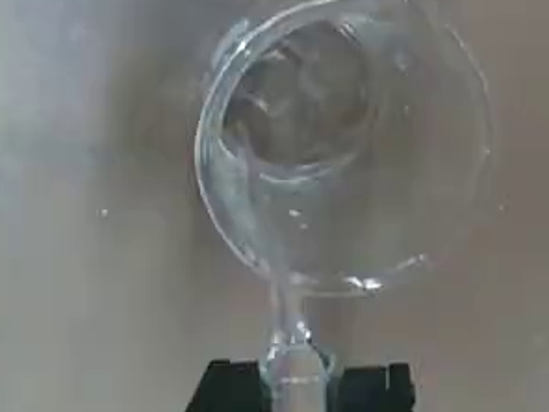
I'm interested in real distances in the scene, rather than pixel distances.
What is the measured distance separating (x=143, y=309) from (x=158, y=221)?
0.036m

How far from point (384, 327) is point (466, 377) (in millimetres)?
49

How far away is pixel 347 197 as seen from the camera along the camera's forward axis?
0.285 metres

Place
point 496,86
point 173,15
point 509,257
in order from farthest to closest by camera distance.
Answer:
point 509,257 → point 496,86 → point 173,15

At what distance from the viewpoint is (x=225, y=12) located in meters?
0.257

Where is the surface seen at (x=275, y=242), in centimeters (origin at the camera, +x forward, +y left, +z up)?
(28.4, -0.1, -1.4)

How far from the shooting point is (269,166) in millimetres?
275

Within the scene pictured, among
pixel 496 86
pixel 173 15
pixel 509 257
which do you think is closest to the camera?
pixel 173 15

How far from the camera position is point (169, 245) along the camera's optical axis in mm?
282

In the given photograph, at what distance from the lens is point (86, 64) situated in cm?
25.8

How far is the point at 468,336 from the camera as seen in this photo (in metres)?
0.312

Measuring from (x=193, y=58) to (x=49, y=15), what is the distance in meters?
0.050

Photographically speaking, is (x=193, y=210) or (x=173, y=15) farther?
(x=193, y=210)

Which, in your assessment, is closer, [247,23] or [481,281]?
[247,23]

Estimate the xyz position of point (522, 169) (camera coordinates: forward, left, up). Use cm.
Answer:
(29.1, -10.3, 1.5)

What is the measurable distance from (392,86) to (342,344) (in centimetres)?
11.1

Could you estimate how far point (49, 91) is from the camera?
259 millimetres

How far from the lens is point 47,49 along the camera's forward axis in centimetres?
25.5

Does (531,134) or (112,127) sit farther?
(531,134)

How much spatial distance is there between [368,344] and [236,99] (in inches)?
4.68

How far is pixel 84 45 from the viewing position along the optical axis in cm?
25.6

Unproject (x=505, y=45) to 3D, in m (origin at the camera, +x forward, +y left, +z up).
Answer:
(0.273, -0.091, 0.063)

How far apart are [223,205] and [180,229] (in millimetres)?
19
